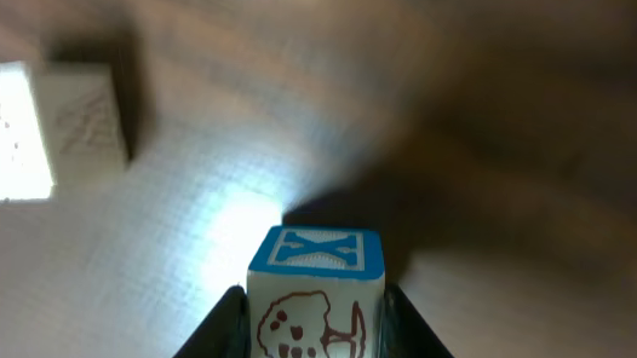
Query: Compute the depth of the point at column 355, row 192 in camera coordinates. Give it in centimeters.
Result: I'd estimate 11 centimeters.
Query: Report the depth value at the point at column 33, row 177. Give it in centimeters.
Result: The depth is 9 centimeters.
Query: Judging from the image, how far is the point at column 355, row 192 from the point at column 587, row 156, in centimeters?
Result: Somewhere around 6 centimeters.
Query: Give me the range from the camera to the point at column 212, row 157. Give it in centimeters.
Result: That's 12 centimeters.
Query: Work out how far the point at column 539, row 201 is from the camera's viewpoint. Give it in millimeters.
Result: 101 millimeters or so.
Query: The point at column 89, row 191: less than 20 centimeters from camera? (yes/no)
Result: yes
